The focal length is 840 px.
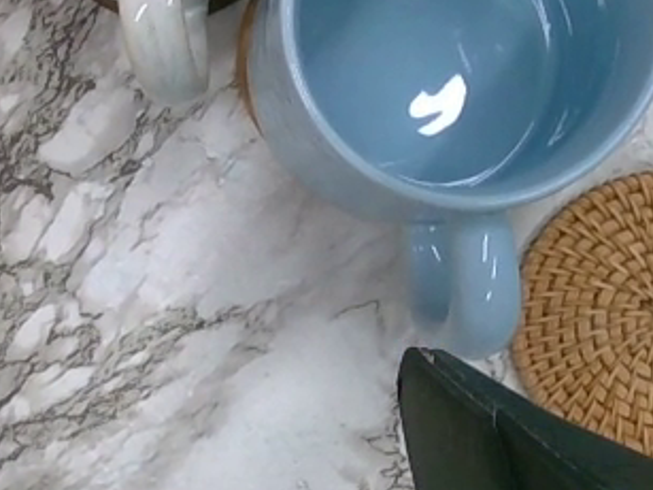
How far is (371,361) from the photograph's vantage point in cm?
29.1

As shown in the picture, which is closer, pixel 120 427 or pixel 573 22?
pixel 573 22

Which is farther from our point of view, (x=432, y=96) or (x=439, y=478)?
(x=432, y=96)

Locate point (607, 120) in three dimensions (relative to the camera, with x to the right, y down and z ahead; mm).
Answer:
(65, -29, 208)

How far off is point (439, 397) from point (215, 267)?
0.170 meters

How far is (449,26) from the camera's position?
277 millimetres

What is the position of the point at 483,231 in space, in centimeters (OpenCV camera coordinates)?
(3.8, -0.3, 21.2)

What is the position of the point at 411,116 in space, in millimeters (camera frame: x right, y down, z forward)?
(27, -42, 281)

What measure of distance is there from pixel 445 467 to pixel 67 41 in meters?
0.225

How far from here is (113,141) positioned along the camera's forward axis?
292 mm

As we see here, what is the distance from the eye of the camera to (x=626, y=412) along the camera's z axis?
0.285 meters

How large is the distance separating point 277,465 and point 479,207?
13.5cm

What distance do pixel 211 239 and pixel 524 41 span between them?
0.395ft

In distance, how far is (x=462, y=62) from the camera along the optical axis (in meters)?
0.279

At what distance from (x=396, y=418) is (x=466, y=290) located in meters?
0.090

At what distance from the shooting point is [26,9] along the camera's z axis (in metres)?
0.292

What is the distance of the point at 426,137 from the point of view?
11.04 inches

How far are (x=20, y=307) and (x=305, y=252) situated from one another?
0.106 m

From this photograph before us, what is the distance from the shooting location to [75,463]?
0.959 ft

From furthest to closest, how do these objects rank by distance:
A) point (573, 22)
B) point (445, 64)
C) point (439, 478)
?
1. point (445, 64)
2. point (573, 22)
3. point (439, 478)

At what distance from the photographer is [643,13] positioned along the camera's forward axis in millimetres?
211

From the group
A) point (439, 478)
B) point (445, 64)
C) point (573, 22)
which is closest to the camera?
point (439, 478)
